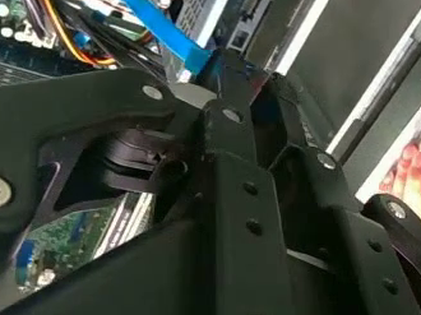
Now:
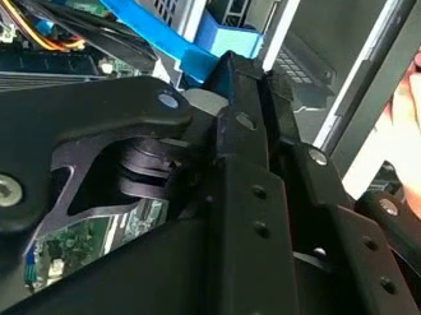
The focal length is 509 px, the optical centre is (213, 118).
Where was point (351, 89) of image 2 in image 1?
[342, 143]
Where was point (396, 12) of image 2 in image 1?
[392, 77]
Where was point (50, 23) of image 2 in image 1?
[86, 37]
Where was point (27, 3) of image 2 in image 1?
[68, 13]
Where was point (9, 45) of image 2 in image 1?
[49, 51]
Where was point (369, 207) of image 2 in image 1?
on the gripper
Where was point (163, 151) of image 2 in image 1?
moved
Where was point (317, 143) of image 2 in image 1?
hidden
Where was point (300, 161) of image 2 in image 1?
on the gripper
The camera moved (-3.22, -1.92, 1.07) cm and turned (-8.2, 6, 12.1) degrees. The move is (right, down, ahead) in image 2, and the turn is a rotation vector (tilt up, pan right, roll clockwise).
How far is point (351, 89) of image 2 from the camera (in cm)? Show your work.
Match in image 1: (342, 143)
Lens distortion: small
Without the rotation = (342, 143) rotated by (8.2, -6, -12.1) degrees = (282, 49)
Parallax in x = 282 - 351 = -69 px
Pixels from centre = 282 - 213 = 69 px
Depth = (focal length * move right - pixels from centre * move ahead) / parallax = (509 * (-3.22) - 69 * 1.07) / (-69) = (-1638.98 - 73.83) / (-69) = -1712.81 / (-69) = 24.8 cm
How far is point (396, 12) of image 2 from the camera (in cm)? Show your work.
Match in image 1: (392, 77)
Lens distortion: small
Without the rotation = (392, 77) rotated by (8.2, -6, -12.1) degrees = (318, -26)
Parallax in x = 318 - 396 = -78 px
Pixels from centre = 318 - 213 = 105 px
Depth = (focal length * move right - pixels from centre * move ahead) / parallax = (509 * (-3.22) - 105 * 1.07) / (-78) = (-1638.98 - 112.35) / (-78) = -1751.33 / (-78) = 22.5 cm
